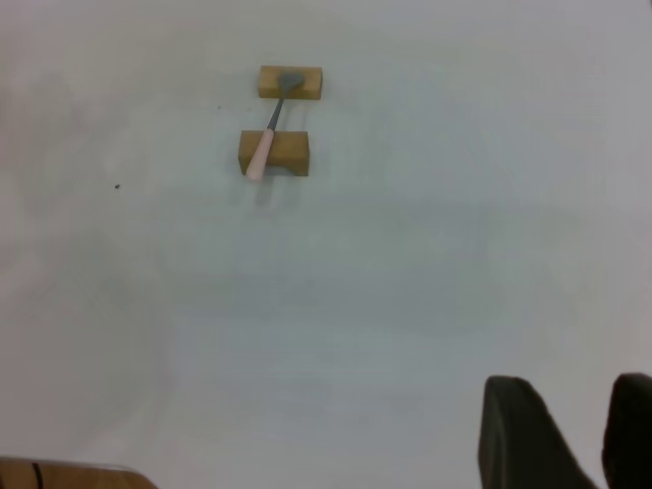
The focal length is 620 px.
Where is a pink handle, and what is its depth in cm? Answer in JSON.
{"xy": [257, 167], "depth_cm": 55.2}
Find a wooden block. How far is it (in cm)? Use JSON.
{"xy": [309, 91], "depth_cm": 61.2}
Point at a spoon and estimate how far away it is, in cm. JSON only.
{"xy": [288, 80], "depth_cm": 61.4}
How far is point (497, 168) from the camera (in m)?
0.579
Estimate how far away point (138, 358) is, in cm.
49.3
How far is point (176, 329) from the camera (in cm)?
50.4
